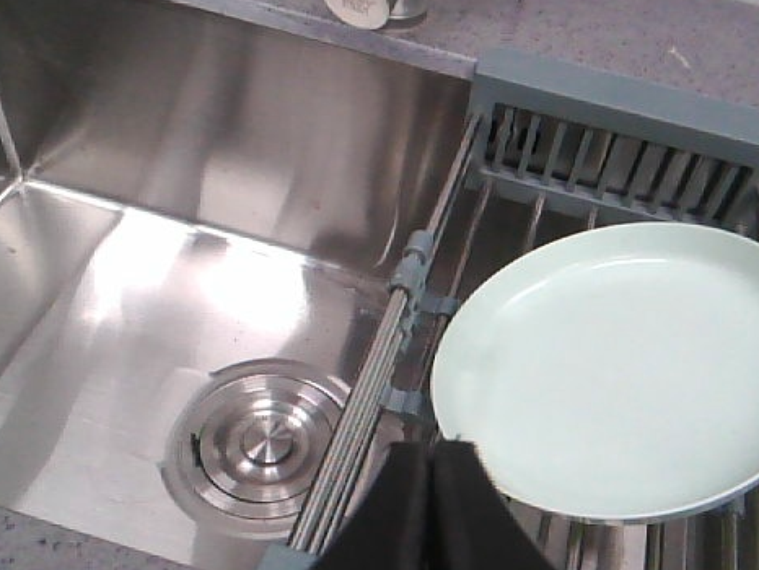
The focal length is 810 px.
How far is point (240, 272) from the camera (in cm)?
62.9
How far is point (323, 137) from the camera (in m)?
0.56
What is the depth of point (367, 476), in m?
0.36
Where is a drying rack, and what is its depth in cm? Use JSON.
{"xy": [570, 149], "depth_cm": 51.7}
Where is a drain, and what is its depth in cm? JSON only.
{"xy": [251, 437], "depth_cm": 54.3}
